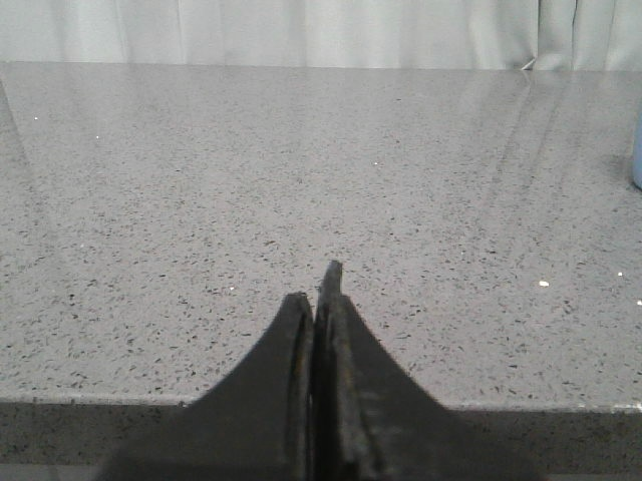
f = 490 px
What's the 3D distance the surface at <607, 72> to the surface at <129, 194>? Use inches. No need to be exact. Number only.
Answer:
28
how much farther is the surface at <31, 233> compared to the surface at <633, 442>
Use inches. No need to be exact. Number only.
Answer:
4
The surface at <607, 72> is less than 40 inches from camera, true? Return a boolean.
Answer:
true
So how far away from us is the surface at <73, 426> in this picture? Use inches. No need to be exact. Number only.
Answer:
7
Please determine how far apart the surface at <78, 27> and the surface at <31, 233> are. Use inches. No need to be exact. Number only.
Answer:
22
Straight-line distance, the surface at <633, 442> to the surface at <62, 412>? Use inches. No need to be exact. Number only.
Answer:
9
